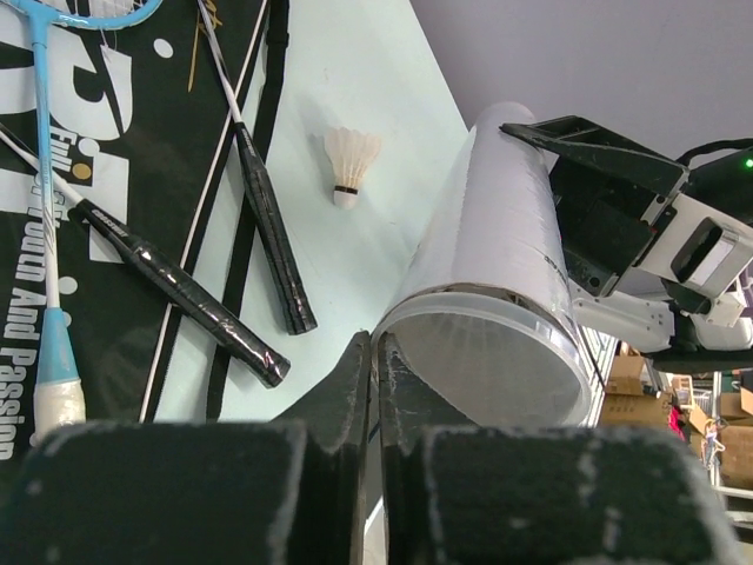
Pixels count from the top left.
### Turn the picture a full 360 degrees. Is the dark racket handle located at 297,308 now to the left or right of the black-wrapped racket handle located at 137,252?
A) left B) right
B

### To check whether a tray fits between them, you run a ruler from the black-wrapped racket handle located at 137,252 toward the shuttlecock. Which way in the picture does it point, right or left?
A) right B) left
A

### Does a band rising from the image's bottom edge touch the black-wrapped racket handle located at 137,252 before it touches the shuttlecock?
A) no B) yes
B

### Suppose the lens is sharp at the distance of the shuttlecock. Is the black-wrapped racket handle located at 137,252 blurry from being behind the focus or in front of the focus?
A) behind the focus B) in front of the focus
B

